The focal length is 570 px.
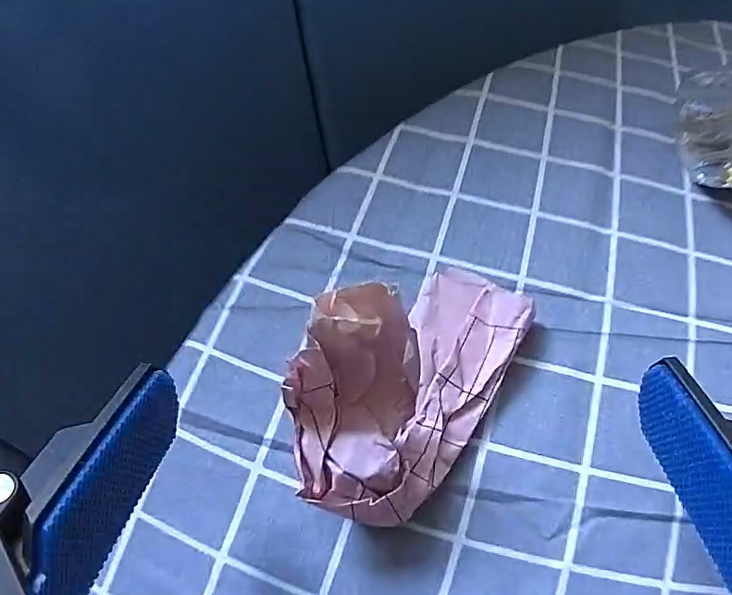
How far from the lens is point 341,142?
1.088 ft

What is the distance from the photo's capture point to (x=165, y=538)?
13.2cm

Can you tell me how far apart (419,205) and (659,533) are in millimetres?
121

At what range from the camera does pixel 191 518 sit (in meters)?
0.14

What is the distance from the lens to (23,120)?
23.6 cm

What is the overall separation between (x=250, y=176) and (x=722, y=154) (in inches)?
9.82

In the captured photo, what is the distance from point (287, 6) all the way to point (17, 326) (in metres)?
0.28

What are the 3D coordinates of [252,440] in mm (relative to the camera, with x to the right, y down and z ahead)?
(-30, 38, 145)

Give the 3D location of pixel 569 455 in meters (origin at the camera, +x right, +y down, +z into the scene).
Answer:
(0.050, 0.041, 0.134)

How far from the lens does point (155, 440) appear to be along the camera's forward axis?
104mm

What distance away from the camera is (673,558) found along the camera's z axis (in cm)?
11.6

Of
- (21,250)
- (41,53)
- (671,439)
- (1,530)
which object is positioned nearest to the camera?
(1,530)

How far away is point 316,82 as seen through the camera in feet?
0.96

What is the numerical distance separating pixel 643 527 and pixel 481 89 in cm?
16.6

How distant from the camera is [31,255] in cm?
30.4

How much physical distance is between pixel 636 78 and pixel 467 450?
16.8 centimetres

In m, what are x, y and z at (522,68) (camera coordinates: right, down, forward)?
(0.064, -0.092, 0.214)

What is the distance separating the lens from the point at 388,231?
6.93 inches

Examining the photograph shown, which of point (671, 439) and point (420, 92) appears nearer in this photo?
point (671, 439)

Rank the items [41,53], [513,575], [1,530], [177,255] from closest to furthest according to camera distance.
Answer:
[1,530], [513,575], [41,53], [177,255]

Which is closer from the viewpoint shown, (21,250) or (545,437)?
(545,437)

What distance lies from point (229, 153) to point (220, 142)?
0.01m

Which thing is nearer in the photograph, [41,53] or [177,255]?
[41,53]
